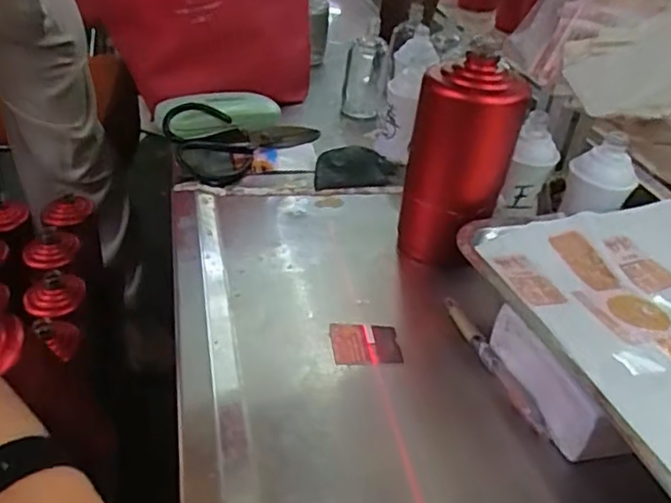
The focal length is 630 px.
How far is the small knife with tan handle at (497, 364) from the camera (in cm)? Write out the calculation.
Edge pixels: (445, 299), (548, 437)
True size ≈ 12.7 cm
Size in the image = √((548 - 445)² + (437 - 299)²) = 172 px
Distance = focal length · true size / size in the image = 630 · 12.7 / 172 = 46.5 cm
